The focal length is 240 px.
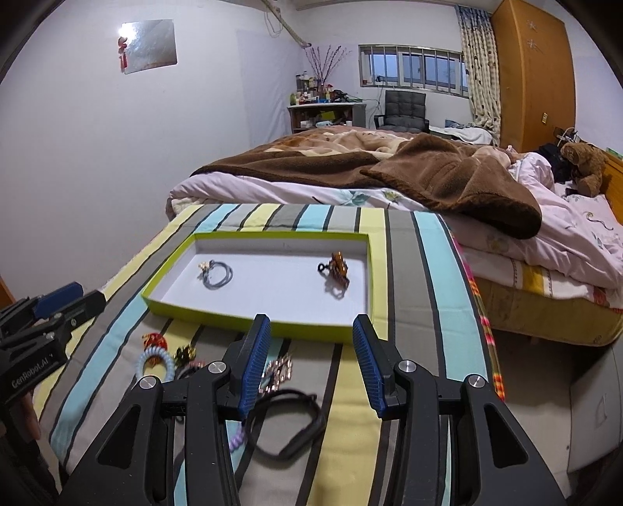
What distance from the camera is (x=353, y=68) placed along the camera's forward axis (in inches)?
78.11

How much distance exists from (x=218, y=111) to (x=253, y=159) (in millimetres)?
1068

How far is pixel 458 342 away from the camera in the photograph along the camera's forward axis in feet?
0.65

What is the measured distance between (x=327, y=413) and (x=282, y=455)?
5.3cm

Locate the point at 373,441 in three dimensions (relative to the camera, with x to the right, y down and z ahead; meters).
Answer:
(0.050, 0.141, 0.143)

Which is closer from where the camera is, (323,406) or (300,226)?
(323,406)

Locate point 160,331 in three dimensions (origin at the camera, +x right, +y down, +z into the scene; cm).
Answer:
(-18.4, 8.6, 24.5)

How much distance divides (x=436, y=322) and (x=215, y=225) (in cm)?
40.6

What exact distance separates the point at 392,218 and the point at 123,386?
474 mm

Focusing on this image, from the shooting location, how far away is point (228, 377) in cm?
7.2

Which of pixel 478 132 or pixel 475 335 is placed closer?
pixel 475 335

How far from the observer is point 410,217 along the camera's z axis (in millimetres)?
405

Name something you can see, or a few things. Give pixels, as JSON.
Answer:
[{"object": "black cord bracelet", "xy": [288, 424]}]

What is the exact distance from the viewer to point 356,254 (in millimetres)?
328

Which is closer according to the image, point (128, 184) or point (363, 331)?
point (363, 331)

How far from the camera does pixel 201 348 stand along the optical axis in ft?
0.74

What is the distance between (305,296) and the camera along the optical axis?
0.28 m

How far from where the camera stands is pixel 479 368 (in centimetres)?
16.9
